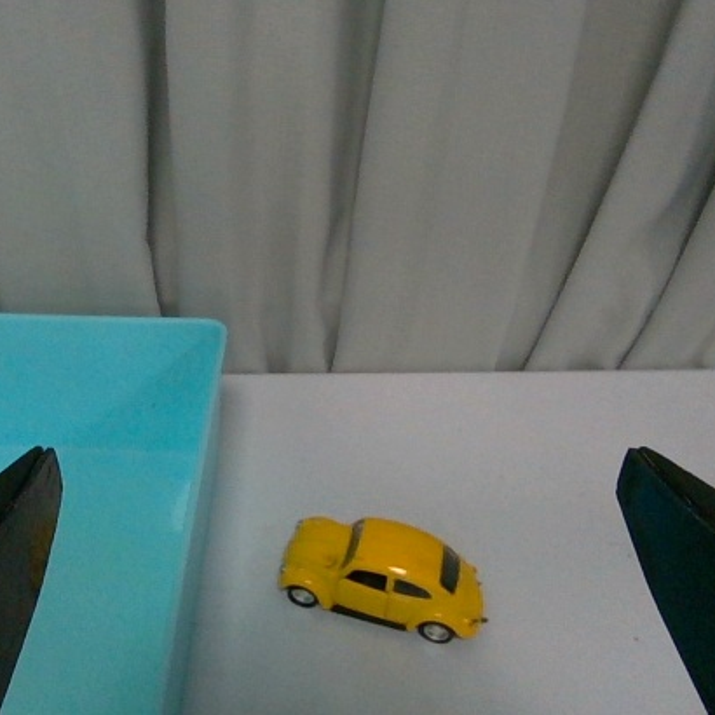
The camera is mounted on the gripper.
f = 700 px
Input: What is the separation between the fingertips and the yellow beetle toy at column 382, row 574?
Output: roughly 270 millimeters
